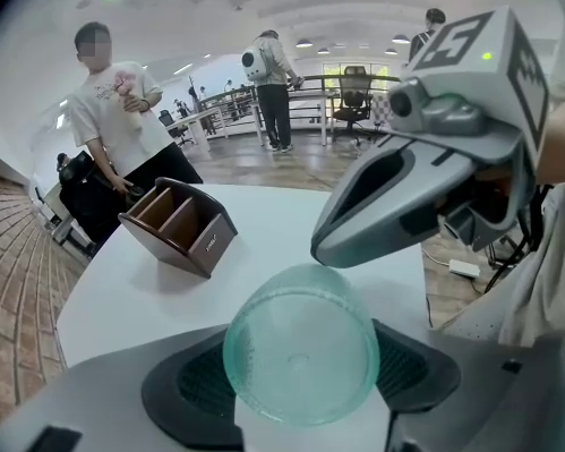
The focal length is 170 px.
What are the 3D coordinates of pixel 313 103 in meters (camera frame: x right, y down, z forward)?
(0.489, -2.223, 2.731)

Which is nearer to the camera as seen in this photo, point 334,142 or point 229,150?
point 334,142

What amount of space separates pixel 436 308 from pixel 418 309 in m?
0.945

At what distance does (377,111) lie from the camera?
6.207ft

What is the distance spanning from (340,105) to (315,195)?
2861 millimetres

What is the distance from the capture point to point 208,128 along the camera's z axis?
367.7 centimetres

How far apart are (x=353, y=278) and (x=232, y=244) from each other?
0.207 metres

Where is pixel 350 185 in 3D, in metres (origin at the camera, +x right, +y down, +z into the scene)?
(0.050, -0.031, 0.120)

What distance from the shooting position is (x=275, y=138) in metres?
2.396

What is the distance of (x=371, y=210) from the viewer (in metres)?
0.085

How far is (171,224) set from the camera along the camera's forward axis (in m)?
0.232

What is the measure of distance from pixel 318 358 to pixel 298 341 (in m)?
0.011

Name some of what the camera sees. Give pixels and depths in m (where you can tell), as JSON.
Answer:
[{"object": "person", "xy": [118, 105]}, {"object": "organizer", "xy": [180, 226], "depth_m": 0.249}]

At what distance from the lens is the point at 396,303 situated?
172 millimetres

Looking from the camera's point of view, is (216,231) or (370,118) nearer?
(216,231)

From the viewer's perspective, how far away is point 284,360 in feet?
0.189

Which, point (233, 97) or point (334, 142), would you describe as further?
point (233, 97)

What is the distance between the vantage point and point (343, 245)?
0.090 m
